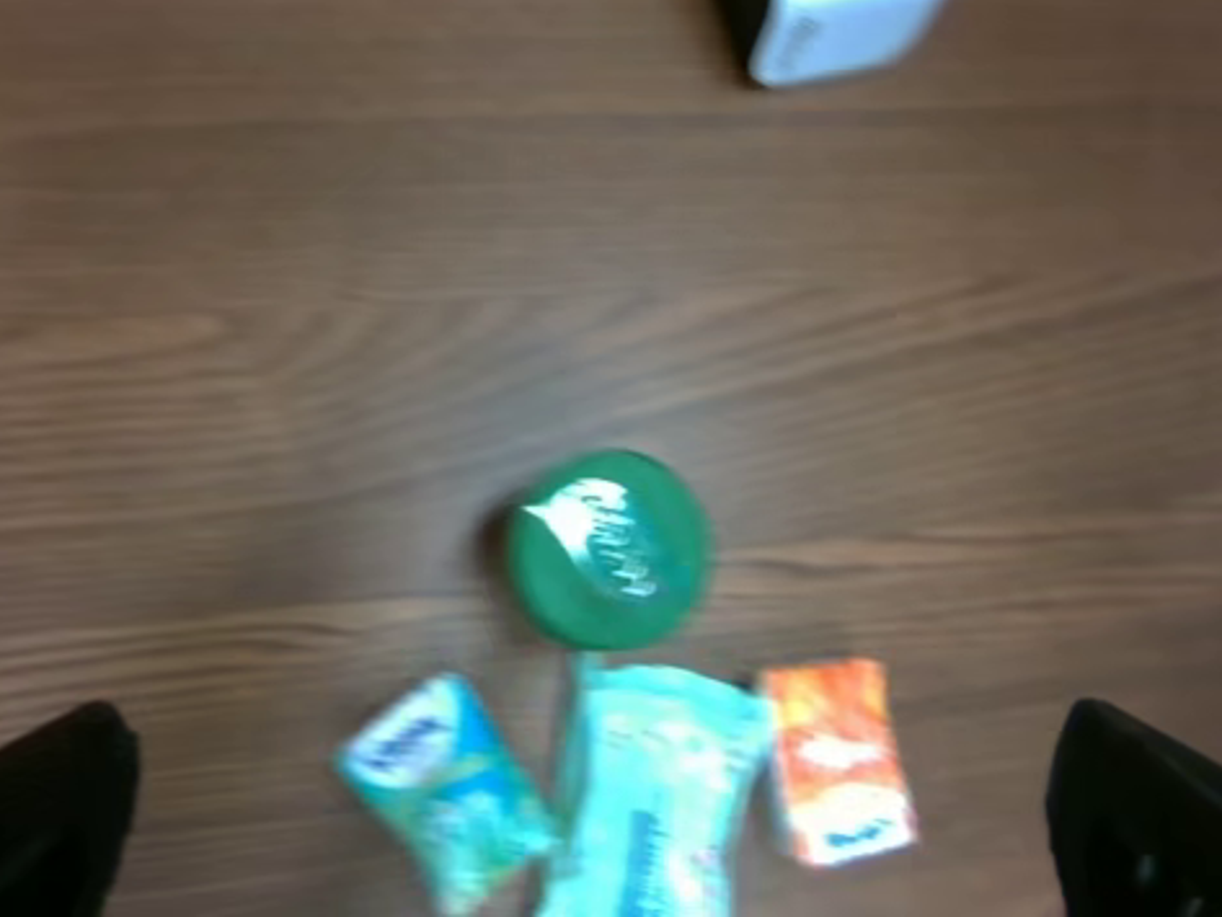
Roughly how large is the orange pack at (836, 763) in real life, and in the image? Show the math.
True size ≈ 7.4 cm
Endpoints: (816, 665), (856, 857)
Size in pixels = √((856 − 816)² + (857 − 665)²) = 196 px
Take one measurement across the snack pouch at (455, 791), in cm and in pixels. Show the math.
True size ≈ 4.7 cm
Endpoints: (396, 833), (508, 754)
Size in pixels = √((508 − 396)² + (833 − 754)²) = 137 px
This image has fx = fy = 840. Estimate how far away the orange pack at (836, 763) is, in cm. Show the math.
Depth = focal length × true size ÷ size in pixels = 840 × 7.4 ÷ 196 = 31.7 cm
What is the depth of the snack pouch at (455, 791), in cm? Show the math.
Depth = focal length × true size ÷ size in pixels = 840 × 4.7 ÷ 137 = 28.8 cm
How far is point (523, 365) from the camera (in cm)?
36.3
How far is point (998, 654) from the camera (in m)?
0.377
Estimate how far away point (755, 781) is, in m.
0.348
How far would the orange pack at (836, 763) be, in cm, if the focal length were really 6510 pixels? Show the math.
Depth = focal length × true size ÷ size in pixels = 6510 × 7.4 ÷ 196 = 245.8 cm
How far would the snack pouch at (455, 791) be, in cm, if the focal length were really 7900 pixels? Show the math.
Depth = focal length × true size ÷ size in pixels = 7900 × 4.7 ÷ 137 = 271.0 cm
